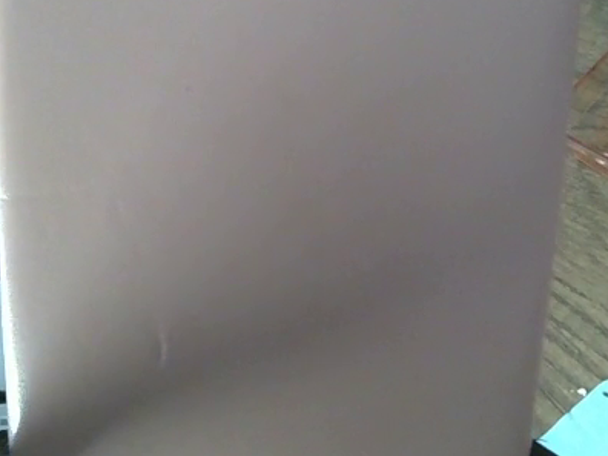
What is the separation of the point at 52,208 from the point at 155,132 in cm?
1.7

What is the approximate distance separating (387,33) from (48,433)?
6.9 cm

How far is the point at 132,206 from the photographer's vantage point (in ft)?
0.25

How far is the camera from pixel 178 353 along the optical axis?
7.9 centimetres

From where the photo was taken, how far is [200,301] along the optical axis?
0.08m

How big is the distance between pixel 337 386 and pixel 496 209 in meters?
0.03

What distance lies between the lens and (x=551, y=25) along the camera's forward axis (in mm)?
80

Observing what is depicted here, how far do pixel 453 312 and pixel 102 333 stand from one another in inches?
1.87

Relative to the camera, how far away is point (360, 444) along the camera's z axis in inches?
3.27

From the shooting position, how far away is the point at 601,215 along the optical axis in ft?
1.04

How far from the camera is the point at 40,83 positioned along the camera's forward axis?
73 millimetres

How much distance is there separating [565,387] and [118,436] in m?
0.28

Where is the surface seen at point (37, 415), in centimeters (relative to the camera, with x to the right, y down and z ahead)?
(-3.6, 2.5, 7.7)

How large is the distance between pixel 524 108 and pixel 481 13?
0.044ft

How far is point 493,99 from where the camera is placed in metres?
0.08

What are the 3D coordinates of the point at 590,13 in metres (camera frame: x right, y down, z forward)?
(0.157, -0.118, 0.347)

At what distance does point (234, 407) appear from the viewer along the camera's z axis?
0.263ft

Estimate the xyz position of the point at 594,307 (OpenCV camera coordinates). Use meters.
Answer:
(0.143, 0.040, 0.308)
